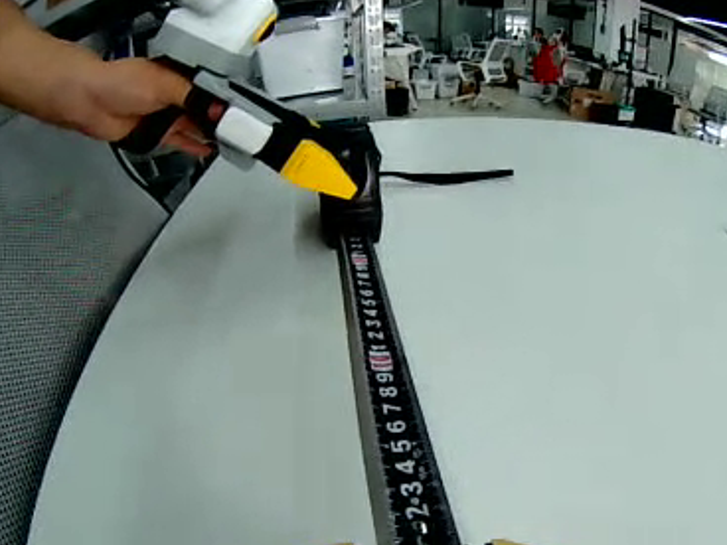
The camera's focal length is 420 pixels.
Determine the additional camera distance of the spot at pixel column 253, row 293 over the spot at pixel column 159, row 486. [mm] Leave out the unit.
121
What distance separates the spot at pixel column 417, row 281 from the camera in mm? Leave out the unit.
268
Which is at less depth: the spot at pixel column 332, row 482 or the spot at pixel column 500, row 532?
spot at pixel column 500, row 532
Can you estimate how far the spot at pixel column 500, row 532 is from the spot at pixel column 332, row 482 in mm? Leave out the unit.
70
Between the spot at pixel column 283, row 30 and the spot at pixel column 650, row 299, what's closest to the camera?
spot at pixel column 650, row 299
